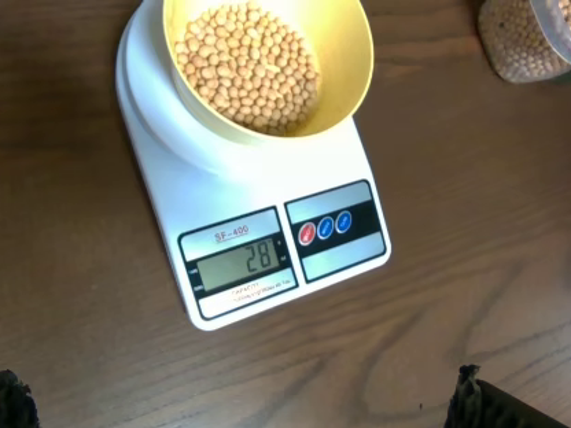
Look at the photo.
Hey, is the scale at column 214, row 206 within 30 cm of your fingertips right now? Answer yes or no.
Yes
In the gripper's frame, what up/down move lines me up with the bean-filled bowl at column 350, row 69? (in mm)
Up: 51 mm
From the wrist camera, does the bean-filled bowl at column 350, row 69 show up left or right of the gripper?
Right
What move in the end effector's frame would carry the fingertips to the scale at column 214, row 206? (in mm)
Left: 18 mm, down: 27 mm, forward: 187 mm
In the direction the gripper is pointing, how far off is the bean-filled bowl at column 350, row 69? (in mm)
213 mm
